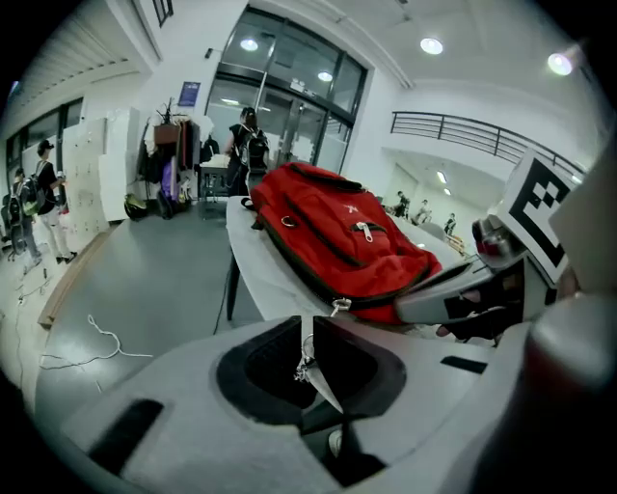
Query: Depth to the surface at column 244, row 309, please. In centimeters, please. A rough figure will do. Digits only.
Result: 91
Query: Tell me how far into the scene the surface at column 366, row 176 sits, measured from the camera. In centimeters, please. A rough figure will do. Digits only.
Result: 420
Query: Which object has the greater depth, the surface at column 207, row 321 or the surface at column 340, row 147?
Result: surface at column 340, row 147
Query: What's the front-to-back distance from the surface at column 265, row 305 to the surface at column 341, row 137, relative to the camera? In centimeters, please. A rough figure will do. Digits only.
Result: 329
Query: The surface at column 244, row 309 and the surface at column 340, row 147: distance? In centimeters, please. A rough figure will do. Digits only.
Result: 438
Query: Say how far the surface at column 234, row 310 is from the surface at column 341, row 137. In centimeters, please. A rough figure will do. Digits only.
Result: 453
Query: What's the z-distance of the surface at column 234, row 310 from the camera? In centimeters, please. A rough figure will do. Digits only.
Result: 88
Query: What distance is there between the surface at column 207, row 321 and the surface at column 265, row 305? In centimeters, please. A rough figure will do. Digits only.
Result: 96
